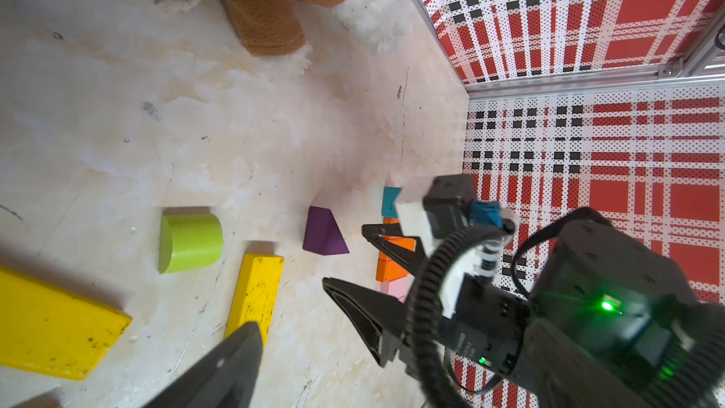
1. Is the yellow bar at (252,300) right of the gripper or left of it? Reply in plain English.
The lateral correction needed for the yellow bar at (252,300) is to the left.
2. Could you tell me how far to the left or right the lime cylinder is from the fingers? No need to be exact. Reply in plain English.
In the left-right direction, the lime cylinder is displaced from the claw by 13 centimetres left.
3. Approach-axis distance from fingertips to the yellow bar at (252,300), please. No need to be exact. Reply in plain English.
Only counting the approach direction, the yellow bar at (252,300) is forward of the fingertip plane by 9 centimetres.
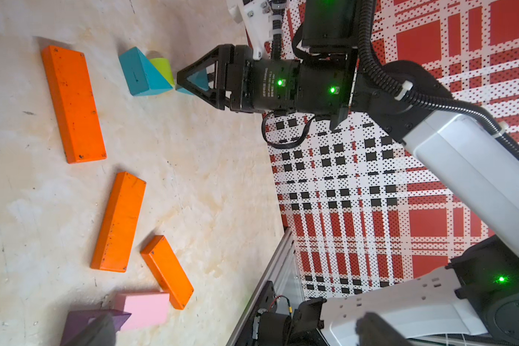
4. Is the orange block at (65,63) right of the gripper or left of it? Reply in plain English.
The lateral correction needed for the orange block at (65,63) is to the left.
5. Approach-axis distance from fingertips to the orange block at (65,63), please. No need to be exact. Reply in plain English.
Only counting the approach direction, the orange block at (65,63) is forward of the fingertip plane by 16 centimetres.
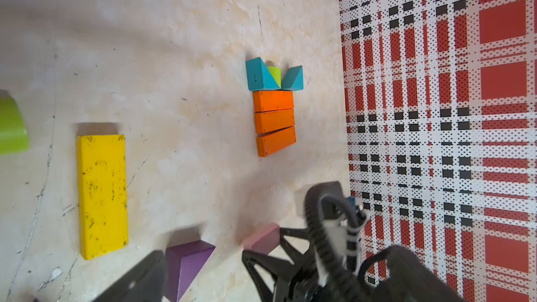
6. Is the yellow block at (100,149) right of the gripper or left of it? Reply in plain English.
The lateral correction needed for the yellow block at (100,149) is to the left.
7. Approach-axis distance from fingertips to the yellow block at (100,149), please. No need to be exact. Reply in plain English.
Only counting the approach direction, the yellow block at (100,149) is forward of the fingertip plane by 9 centimetres.
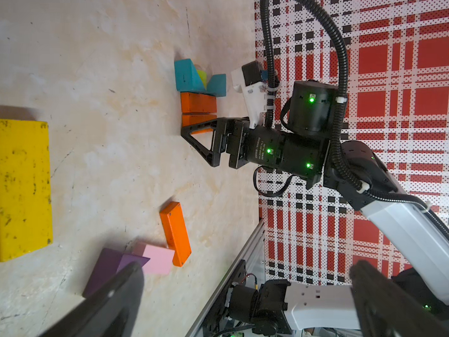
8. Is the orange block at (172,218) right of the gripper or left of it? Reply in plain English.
The lateral correction needed for the orange block at (172,218) is to the left.
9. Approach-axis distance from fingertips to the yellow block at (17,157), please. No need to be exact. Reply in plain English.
Only counting the approach direction, the yellow block at (17,157) is forward of the fingertip plane by 7 centimetres.
